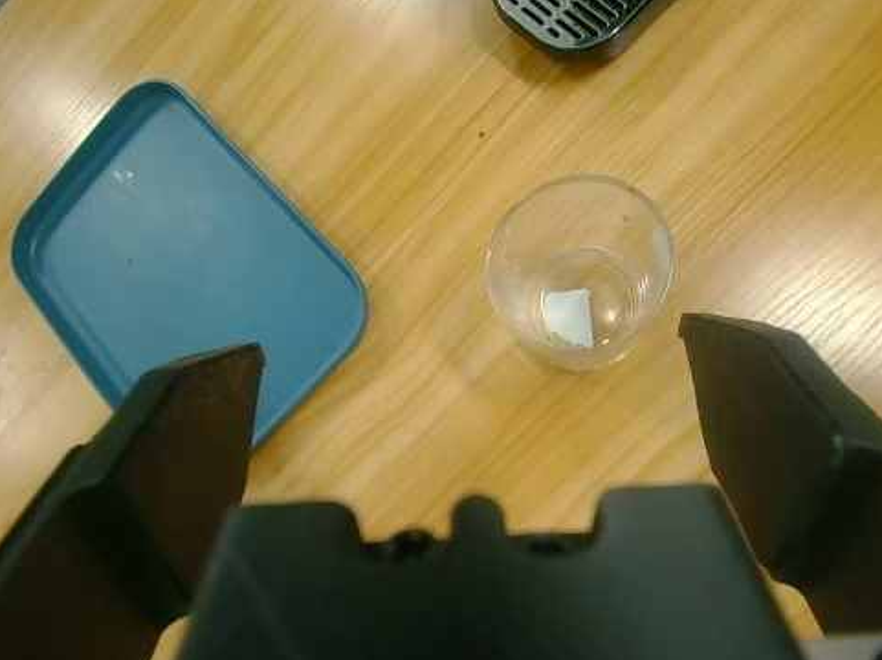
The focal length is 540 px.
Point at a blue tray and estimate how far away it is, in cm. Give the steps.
Location: (162, 253)
Edges: (84, 372), (276, 187)
Apparent size = sqrt((276 - 84)**2 + (372 - 187)**2) = 267 px
Physical size ~ 17.4 cm
Depth = focal length * physical size / apparent size = 540 * 17.4 / 267 = 35.2 cm
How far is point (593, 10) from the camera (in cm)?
27.8
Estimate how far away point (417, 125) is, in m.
0.32
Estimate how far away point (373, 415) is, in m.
0.32
